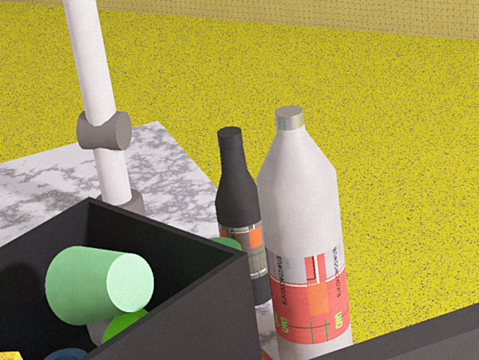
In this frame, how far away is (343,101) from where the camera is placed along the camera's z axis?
3.951 meters

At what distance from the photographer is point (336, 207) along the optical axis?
1361mm

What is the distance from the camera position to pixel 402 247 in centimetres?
311.7

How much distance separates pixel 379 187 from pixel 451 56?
928 mm

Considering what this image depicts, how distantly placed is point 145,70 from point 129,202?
2646 mm

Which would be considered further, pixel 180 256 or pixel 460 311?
pixel 180 256

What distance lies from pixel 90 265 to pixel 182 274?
15.2 cm

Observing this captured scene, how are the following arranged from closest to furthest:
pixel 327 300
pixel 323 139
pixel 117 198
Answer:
1. pixel 327 300
2. pixel 117 198
3. pixel 323 139

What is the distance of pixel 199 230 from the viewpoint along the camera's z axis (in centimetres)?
176.1

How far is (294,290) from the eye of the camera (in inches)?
54.43

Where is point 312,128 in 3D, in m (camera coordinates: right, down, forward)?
(0.223, -0.157, 3.802)

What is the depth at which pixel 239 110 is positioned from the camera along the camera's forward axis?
3988mm

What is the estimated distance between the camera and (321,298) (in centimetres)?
138.6

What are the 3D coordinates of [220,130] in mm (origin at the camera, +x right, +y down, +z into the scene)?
(-23, -60, 1498)

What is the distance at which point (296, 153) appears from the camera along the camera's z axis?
1.325 meters

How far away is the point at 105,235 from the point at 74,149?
1.873 feet
